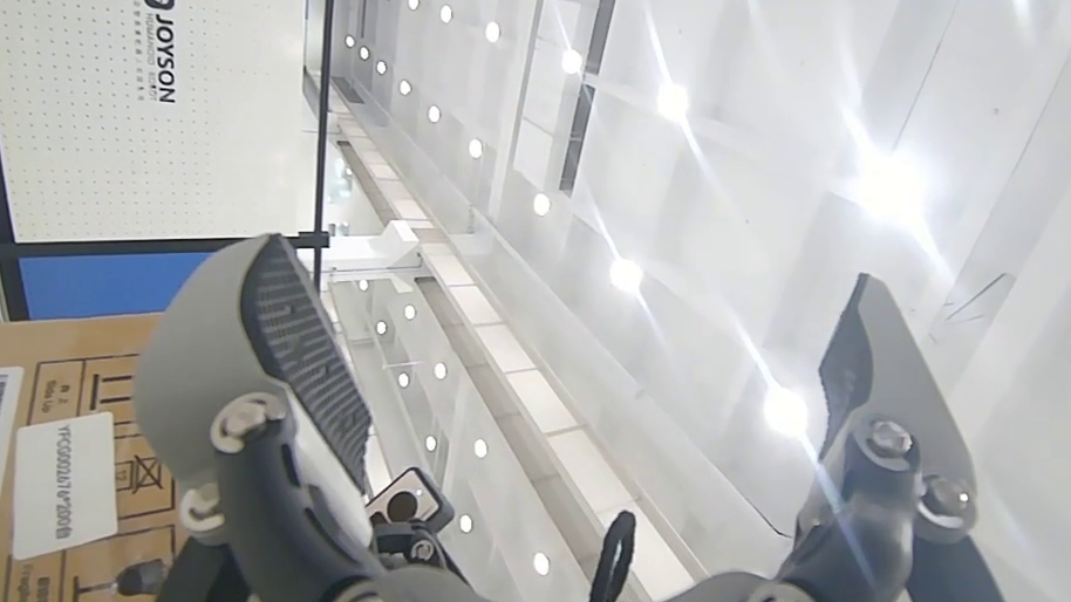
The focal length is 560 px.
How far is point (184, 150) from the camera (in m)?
2.030
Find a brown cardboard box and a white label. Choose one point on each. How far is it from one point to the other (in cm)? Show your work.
Brown cardboard box: pixel (49, 601), depth ≈ 16.1 cm
White label: pixel (65, 464), depth ≈ 18.8 cm
Offset in the image plane ≈ 3.8 cm
Depth offset = 18.8 - 16.1 = 2.7 cm
Distance = √(offset in the image plane² + depth offset²) = √(3.8² + 2.7²) = 4.7 cm
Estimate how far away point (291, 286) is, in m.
0.102
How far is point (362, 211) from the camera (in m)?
8.936
